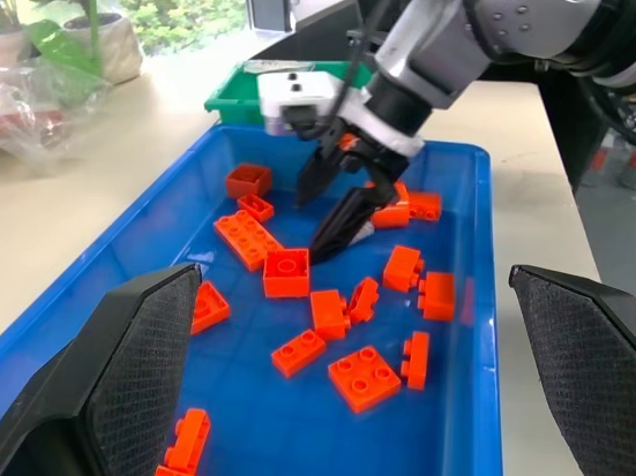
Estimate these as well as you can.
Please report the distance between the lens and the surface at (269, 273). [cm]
31.4 centimeters
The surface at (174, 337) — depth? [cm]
8.4 centimeters
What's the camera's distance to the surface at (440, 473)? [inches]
8.3 inches
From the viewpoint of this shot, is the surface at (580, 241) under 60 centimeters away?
Yes
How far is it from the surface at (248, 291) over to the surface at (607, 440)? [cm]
26.2 centimeters
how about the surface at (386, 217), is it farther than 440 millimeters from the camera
No
